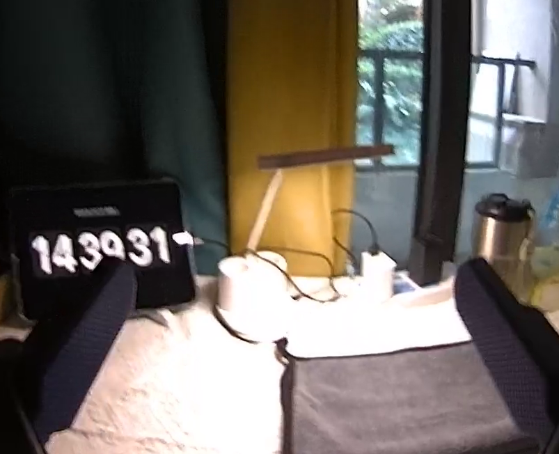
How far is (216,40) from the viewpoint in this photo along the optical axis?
498 millimetres

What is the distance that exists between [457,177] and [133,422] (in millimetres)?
628

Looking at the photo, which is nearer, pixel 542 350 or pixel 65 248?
pixel 542 350

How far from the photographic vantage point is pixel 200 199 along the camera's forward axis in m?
0.60

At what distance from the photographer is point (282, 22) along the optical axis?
470mm

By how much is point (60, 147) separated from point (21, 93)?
9.8cm

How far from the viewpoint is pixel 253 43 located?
48.1cm

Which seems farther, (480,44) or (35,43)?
(480,44)

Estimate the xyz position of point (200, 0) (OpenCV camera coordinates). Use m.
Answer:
(-0.101, -0.279, 0.473)

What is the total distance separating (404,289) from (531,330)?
20.90 inches

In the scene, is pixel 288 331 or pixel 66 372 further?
pixel 288 331

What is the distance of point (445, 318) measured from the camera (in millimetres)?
554

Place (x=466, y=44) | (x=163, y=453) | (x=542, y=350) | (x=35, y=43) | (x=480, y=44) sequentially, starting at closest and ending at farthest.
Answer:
(x=542, y=350), (x=163, y=453), (x=35, y=43), (x=466, y=44), (x=480, y=44)

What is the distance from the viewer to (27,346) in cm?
7.7

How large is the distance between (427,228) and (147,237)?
48.3 cm

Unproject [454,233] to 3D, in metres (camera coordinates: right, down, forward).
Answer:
(0.321, 0.021, 0.743)

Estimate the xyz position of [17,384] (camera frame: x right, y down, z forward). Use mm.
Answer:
(-51, 34, 69)

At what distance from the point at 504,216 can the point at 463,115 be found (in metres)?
0.25

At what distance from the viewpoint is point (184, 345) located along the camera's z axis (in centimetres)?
50.6

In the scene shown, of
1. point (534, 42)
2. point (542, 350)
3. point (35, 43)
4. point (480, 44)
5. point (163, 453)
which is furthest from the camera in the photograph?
point (480, 44)

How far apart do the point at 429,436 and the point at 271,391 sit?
6.75 inches

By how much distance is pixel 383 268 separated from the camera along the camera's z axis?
1.787ft

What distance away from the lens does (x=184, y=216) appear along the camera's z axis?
587 millimetres
